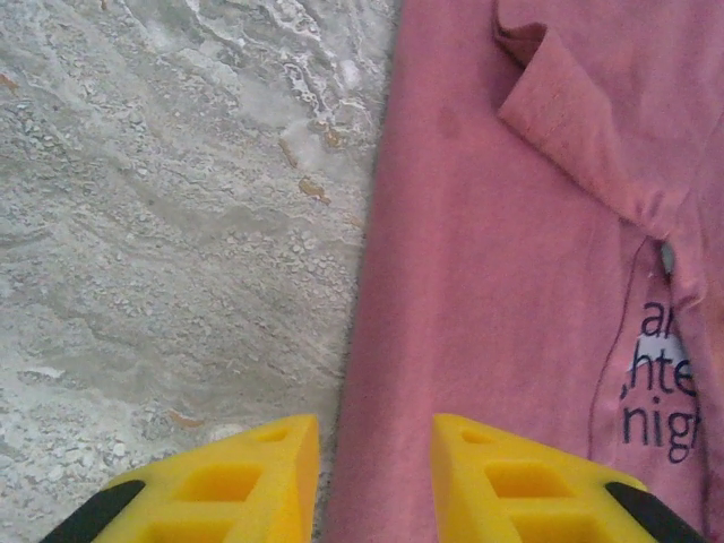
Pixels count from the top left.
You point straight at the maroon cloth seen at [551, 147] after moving 0.068m right and 0.042m up.
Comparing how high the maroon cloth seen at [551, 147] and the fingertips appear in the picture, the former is higher.
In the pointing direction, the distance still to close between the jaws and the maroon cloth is 0.105m.
